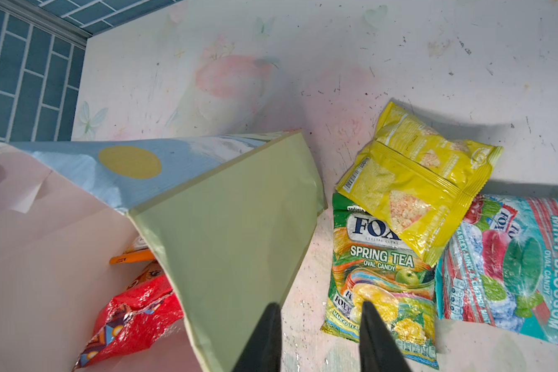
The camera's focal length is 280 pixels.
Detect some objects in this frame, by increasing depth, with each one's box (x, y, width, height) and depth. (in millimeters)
1. yellow snack packet: [336, 102, 167, 163], 299 mm
2. green candy bag: [321, 193, 117, 176], 322 mm

